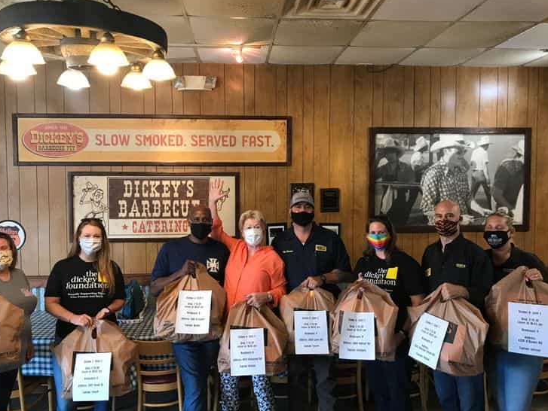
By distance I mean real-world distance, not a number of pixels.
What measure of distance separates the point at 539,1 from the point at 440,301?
203cm

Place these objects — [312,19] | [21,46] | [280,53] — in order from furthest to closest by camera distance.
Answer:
[280,53] → [312,19] → [21,46]

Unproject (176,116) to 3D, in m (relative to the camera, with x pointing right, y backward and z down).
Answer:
(-0.93, -3.85, -0.85)

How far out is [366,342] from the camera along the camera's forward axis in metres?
2.29

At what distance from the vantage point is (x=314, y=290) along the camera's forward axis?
2468mm

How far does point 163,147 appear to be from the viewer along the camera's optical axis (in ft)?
12.6

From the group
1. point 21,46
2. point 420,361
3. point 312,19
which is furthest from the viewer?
point 312,19

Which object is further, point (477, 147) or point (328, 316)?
point (477, 147)

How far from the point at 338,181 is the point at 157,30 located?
2.44m

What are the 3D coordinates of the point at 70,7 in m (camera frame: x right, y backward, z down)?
(-0.84, -1.67, -0.82)

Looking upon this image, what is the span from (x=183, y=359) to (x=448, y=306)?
1575mm

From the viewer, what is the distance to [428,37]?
3.23 metres

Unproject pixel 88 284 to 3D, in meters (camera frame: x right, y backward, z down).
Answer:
(-1.06, -2.32, 0.45)

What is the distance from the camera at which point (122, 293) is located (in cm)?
244

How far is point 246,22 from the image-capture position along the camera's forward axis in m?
2.91

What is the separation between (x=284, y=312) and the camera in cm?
246

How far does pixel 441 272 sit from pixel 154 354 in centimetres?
188

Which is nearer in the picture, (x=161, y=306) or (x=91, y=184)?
(x=161, y=306)

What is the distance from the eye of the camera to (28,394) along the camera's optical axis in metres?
2.73

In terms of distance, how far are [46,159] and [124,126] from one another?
2.56ft

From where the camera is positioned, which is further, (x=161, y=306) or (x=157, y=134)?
(x=157, y=134)

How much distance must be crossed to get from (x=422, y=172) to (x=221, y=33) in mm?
2316

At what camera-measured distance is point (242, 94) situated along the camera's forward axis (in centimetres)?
391
